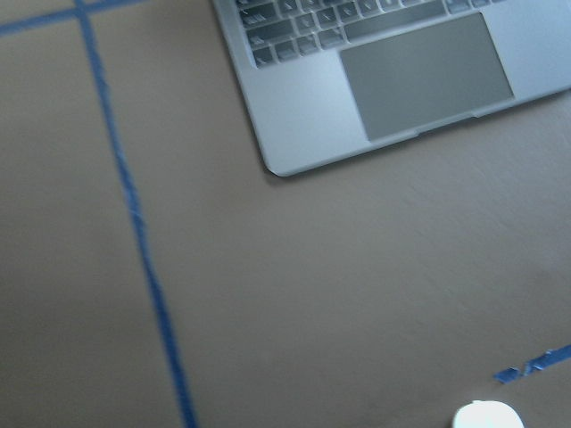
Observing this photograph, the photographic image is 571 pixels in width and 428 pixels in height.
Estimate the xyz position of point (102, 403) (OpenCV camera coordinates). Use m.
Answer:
(-0.121, 0.124, 0.274)

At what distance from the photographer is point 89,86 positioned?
1.000 ft

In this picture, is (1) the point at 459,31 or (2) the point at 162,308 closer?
(2) the point at 162,308

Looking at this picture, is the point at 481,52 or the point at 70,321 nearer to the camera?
the point at 70,321

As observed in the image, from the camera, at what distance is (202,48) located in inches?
12.39

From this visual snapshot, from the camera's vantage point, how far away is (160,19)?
316 millimetres

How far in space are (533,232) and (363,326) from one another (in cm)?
14.8

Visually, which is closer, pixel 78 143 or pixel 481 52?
pixel 78 143

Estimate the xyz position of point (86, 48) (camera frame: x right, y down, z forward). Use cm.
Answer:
(-14.9, -12.5, 30.9)

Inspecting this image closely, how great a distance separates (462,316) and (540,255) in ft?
0.25

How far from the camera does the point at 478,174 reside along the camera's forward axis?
1.032ft

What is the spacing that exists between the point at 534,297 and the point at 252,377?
21.2 cm

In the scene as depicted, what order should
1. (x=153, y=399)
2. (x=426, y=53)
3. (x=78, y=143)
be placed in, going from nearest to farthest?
1. (x=153, y=399)
2. (x=78, y=143)
3. (x=426, y=53)

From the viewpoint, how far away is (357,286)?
0.30 metres

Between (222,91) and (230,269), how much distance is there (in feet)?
0.44

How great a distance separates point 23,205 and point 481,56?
1.181 feet

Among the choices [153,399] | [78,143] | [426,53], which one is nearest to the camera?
[153,399]

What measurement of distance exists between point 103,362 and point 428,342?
224mm

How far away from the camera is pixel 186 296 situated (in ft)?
0.94

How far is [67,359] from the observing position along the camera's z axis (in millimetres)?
277

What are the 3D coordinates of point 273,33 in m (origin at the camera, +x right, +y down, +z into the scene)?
(-0.010, -0.140, 0.316)

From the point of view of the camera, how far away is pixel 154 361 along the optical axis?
280mm

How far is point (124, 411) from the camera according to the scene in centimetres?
27.4
